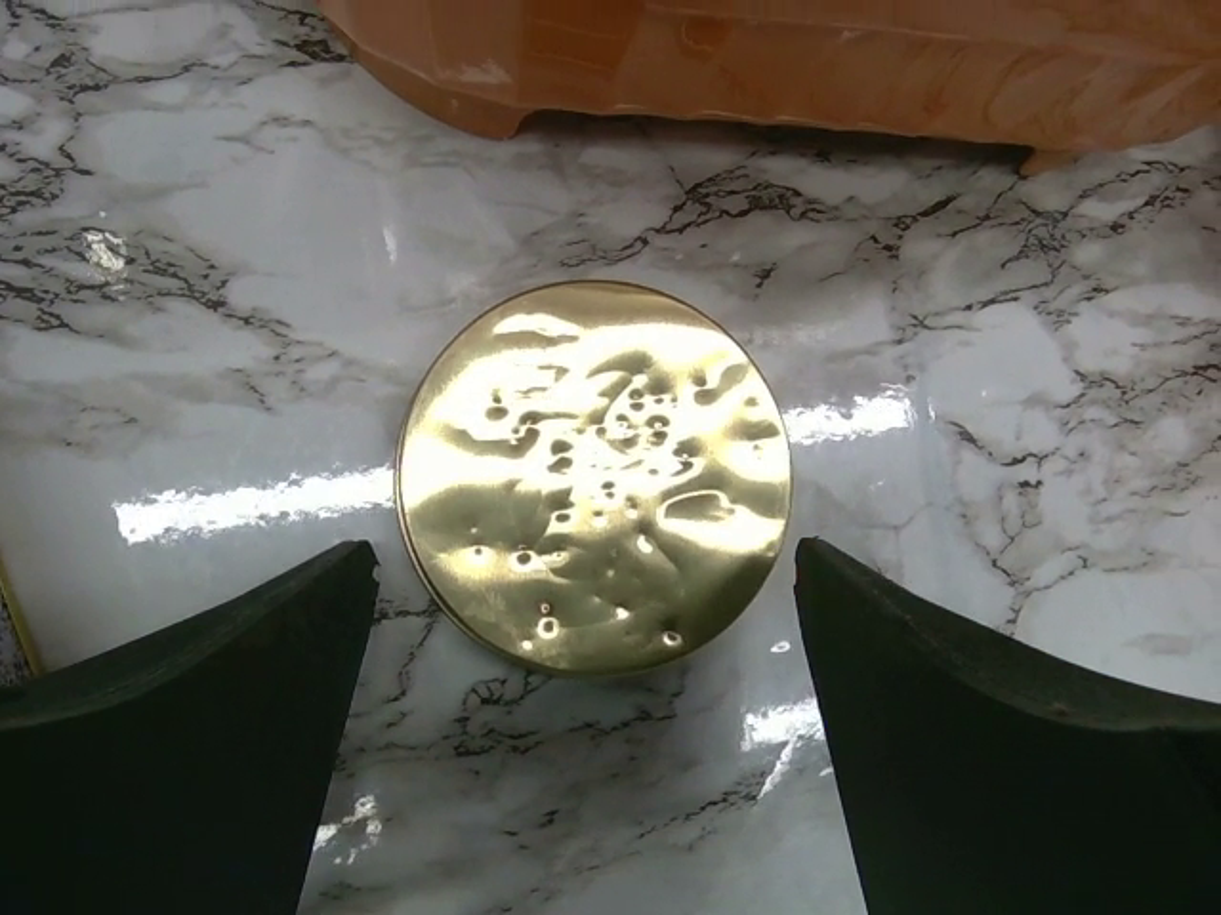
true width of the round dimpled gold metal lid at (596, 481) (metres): 0.08
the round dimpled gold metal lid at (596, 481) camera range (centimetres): 15
